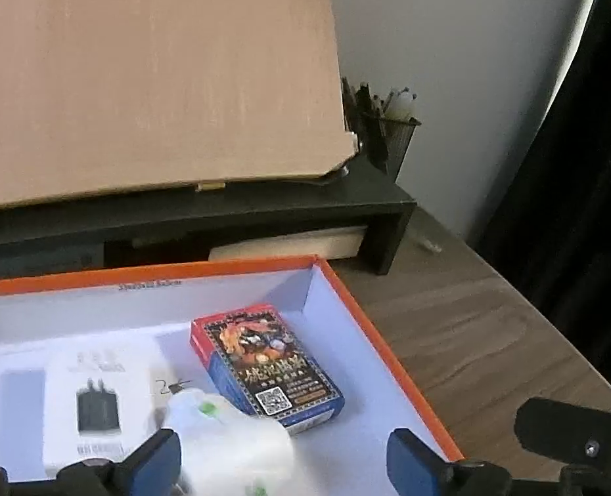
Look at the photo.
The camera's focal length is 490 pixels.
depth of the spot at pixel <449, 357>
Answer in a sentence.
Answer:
It's roughly 14.2 inches from the lens.
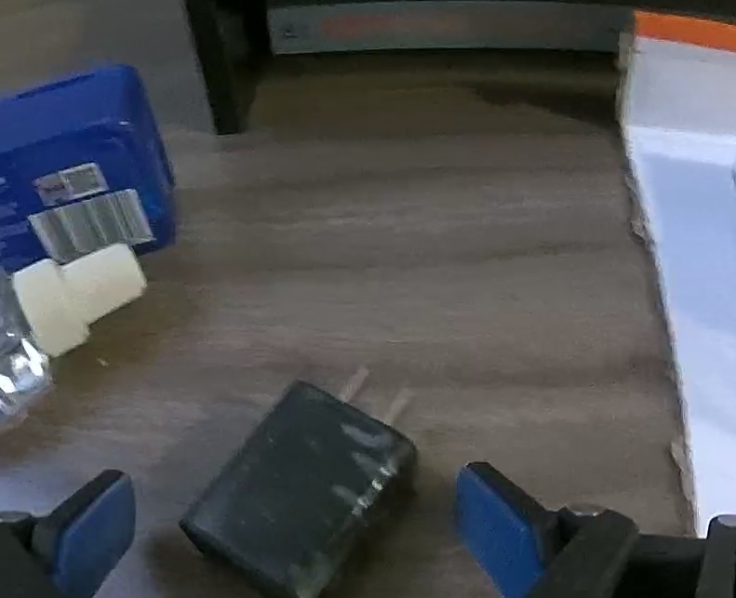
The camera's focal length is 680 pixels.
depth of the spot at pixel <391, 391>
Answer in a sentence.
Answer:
It's roughly 7.3 inches from the lens.
